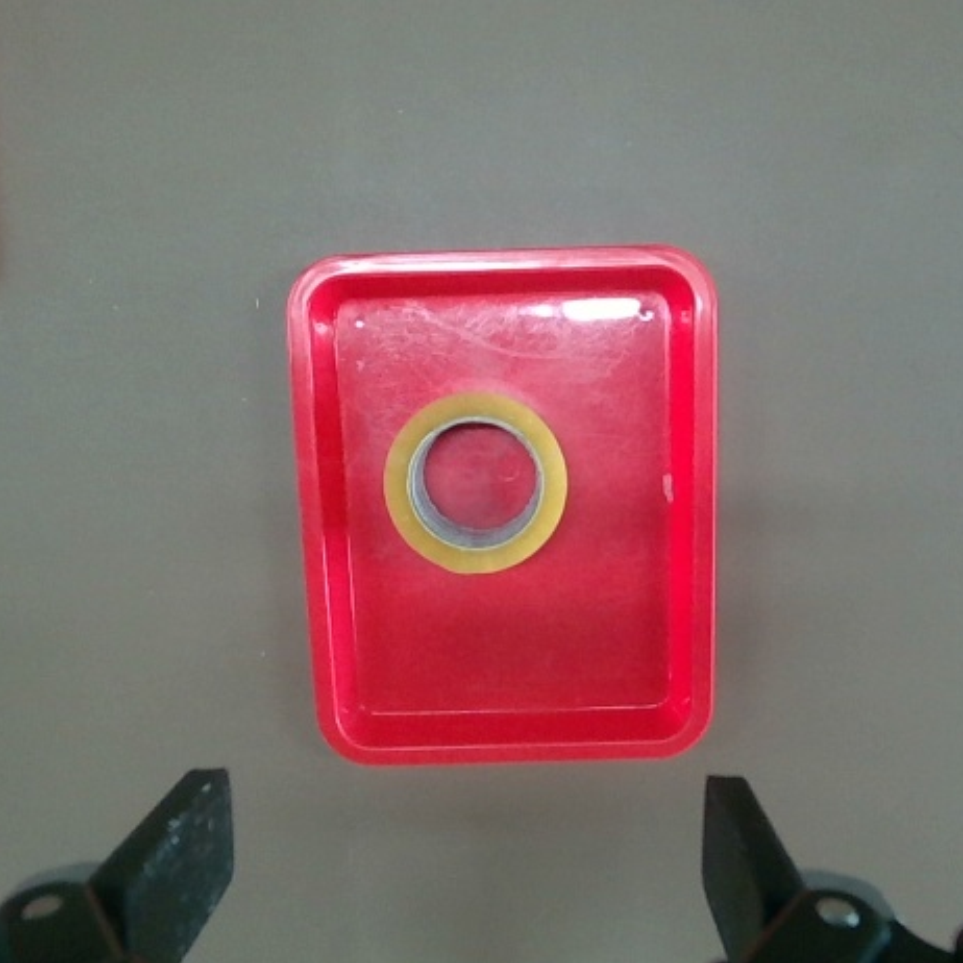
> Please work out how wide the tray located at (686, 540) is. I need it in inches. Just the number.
10.5
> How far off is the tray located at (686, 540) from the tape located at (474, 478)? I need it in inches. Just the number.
5.8
